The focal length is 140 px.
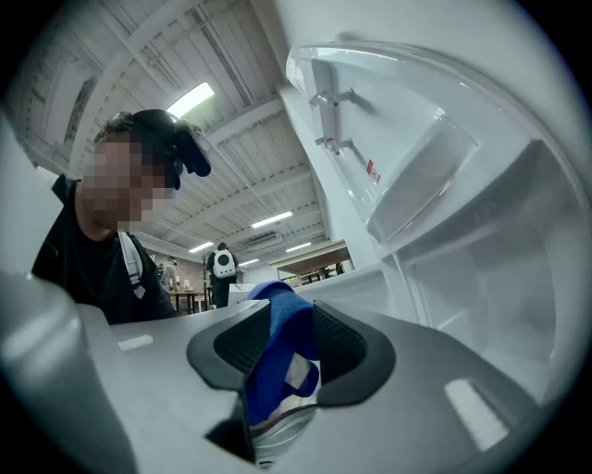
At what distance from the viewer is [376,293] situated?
0.30 m

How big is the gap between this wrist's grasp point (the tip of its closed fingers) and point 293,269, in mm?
1668

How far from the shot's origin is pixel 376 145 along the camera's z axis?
200 millimetres

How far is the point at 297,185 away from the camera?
3.42 meters

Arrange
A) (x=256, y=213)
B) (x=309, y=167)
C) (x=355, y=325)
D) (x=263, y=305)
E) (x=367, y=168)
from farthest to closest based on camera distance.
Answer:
(x=256, y=213), (x=309, y=167), (x=367, y=168), (x=263, y=305), (x=355, y=325)

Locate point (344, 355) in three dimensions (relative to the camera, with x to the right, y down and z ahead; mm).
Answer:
(28, 68, 62)

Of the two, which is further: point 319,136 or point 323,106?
point 319,136

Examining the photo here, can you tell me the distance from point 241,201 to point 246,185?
0.39m

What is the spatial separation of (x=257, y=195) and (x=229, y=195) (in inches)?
29.89

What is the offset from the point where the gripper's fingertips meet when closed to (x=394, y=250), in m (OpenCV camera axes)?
(0.168, -0.026, 0.091)

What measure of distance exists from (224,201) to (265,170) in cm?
133.6

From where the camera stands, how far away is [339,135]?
32.2cm

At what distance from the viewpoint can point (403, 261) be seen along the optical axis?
0.23 metres

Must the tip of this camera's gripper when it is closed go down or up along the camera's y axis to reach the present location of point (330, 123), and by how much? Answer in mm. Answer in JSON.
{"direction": "up", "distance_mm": 339}

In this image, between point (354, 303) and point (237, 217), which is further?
point (237, 217)

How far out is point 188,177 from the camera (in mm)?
2434

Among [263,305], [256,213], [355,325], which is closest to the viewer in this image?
[355,325]

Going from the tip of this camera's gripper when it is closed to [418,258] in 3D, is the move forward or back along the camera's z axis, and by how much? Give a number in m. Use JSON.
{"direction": "forward", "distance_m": 0.087}

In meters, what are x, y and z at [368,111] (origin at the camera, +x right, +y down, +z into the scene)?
(0.121, -0.197, 0.170)

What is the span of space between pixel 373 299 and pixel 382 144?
0.33 meters

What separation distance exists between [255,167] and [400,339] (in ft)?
10.37

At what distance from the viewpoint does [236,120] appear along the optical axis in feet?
5.12

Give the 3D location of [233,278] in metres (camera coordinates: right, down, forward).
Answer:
(-0.991, 0.737, 2.156)

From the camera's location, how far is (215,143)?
1753 mm

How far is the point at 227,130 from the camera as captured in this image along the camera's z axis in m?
1.64

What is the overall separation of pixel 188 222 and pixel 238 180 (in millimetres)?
2063

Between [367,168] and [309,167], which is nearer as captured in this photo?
[367,168]
